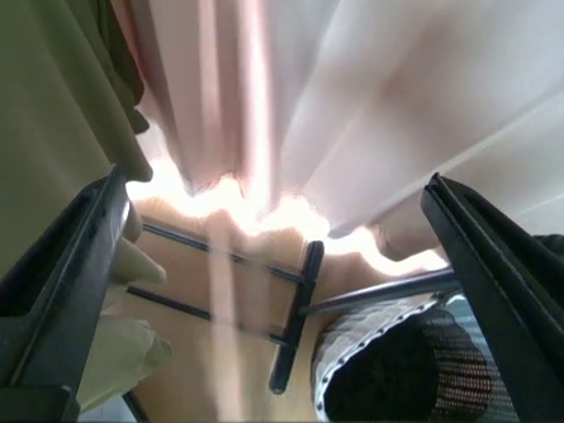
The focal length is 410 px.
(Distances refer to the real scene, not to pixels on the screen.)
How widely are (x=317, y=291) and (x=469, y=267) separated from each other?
0.95 meters

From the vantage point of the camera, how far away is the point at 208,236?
40.36 inches

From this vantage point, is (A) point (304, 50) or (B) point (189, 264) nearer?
(A) point (304, 50)

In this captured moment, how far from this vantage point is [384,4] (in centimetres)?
41.1

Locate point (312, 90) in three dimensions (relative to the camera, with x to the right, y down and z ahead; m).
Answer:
(0.041, -0.167, 0.574)

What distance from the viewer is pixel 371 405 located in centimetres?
102.1

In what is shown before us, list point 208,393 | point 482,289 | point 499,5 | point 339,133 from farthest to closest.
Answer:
point 208,393
point 339,133
point 499,5
point 482,289

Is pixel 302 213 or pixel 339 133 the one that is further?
pixel 302 213

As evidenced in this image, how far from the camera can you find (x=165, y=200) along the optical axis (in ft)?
3.35

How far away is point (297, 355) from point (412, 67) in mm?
744

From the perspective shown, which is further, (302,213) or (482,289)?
(302,213)

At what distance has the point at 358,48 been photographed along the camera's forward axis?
1.576 ft

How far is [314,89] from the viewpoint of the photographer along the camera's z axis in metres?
0.57

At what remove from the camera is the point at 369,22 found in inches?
17.27

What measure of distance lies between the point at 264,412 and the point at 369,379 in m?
0.27

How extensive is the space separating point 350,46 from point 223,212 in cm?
63.8

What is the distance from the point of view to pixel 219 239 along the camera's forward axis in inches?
40.50

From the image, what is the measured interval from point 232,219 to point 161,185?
201 millimetres

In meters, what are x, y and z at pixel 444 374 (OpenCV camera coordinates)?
(0.400, 0.404, 1.059)

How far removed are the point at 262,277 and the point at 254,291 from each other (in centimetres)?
4.1

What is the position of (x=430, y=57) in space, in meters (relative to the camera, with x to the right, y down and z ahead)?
(0.163, -0.171, 0.468)

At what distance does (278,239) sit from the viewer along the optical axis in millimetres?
1057

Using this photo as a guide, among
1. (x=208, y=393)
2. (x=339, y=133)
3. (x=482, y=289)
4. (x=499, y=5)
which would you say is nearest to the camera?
(x=482, y=289)
